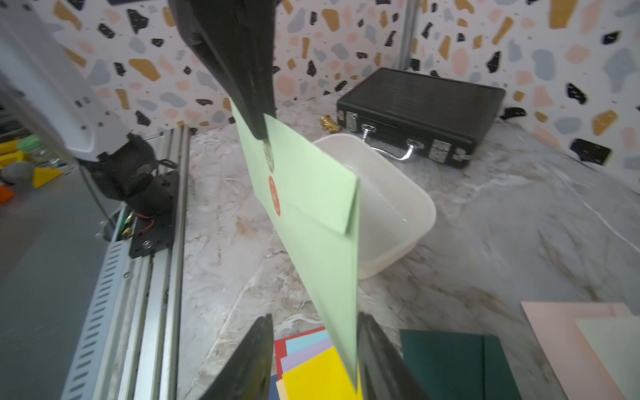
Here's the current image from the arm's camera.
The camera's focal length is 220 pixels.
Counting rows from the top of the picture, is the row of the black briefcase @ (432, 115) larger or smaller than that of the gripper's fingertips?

smaller

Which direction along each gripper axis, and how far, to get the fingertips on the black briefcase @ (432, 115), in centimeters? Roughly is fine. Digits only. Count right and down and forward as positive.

[22, -3, 39]

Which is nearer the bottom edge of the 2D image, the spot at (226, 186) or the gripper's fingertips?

the gripper's fingertips

